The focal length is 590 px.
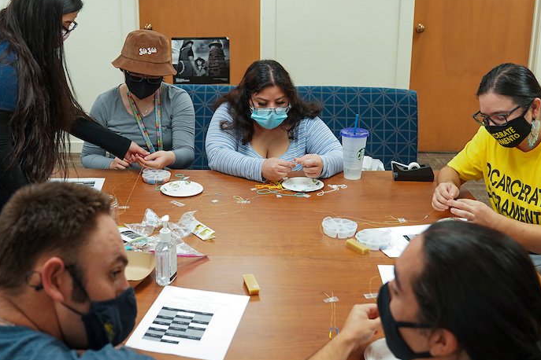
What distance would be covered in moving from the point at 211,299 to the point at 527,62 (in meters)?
4.19

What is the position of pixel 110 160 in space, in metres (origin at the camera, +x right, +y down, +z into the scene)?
(-0.70, -0.08, 2.53)

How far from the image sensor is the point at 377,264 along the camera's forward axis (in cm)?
171

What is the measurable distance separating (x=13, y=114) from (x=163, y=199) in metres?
0.64

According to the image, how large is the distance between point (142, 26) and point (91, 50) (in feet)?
1.48

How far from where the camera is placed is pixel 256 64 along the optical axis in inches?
99.1

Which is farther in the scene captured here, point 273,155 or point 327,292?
point 273,155

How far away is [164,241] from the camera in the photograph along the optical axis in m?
1.55

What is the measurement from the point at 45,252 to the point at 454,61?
447cm

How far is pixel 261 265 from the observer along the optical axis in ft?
5.53

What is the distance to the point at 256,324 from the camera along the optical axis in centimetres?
142

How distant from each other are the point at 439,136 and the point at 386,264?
3.61 metres

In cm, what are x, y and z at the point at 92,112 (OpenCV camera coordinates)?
(-85, -32, 275)

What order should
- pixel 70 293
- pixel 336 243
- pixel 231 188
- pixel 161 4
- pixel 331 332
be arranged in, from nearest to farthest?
pixel 70 293, pixel 331 332, pixel 336 243, pixel 231 188, pixel 161 4

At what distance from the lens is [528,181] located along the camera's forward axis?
201 cm

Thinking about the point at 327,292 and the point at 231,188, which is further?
the point at 231,188

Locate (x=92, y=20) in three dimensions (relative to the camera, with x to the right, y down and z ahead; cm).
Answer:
(-141, -127, 452)

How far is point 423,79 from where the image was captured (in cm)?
488

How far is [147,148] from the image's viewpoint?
2.75 metres

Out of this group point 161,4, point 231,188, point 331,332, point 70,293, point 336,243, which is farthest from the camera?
point 161,4

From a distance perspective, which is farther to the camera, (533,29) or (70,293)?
(533,29)

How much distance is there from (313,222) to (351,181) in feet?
1.57

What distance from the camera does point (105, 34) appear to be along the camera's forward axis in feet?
15.0
